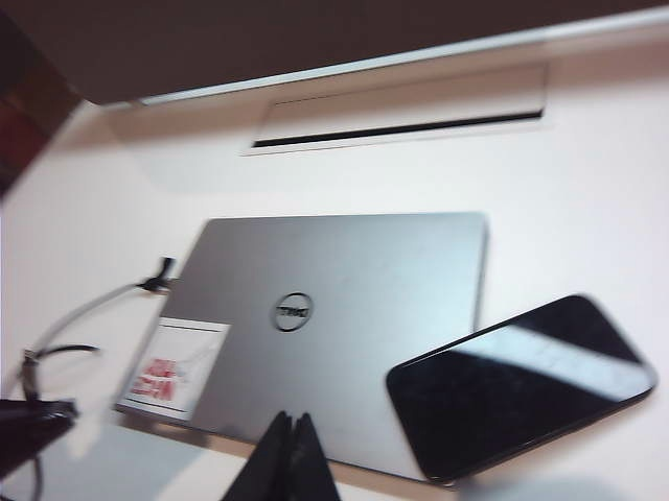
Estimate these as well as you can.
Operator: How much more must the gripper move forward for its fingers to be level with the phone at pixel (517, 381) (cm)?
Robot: 16.7 centimeters
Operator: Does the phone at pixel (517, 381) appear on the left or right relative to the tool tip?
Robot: Right
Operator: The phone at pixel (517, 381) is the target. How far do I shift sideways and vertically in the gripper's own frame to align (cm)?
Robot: 12.5 centimeters right, 16.2 centimeters down
